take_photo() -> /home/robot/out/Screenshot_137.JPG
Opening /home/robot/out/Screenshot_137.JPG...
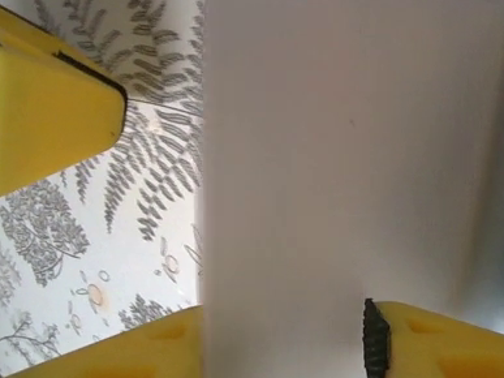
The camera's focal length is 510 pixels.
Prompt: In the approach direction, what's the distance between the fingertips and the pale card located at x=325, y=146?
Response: Along where the gripper points, the separation between its tips and the pale card located at x=325, y=146 is 0.037 meters.

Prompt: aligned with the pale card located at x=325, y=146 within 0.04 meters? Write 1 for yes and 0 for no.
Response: 1

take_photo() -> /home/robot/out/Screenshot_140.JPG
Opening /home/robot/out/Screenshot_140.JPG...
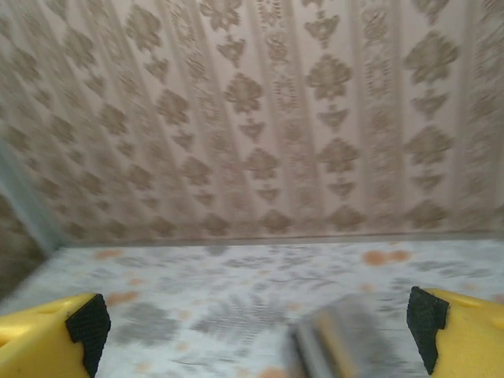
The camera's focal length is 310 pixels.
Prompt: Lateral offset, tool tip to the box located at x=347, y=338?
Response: Seen from the wrist camera, the box located at x=347, y=338 is offset from the fingertips by 0.111 meters to the right.

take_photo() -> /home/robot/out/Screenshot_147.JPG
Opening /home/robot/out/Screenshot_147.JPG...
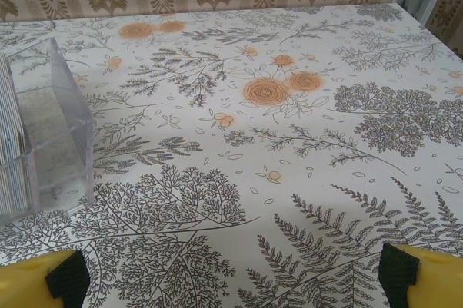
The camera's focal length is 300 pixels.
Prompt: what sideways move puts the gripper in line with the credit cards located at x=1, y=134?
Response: To be in line with the credit cards located at x=1, y=134, the fingertips should slide 0.109 meters to the left.

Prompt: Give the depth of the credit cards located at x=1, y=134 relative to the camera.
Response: From where the picture was taken, the credit cards located at x=1, y=134 are about 0.139 meters away.

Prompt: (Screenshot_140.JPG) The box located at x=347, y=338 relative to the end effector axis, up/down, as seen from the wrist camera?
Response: The up/down move of the end effector in its own frame that lines it up with the box located at x=347, y=338 is 0.246 meters down.

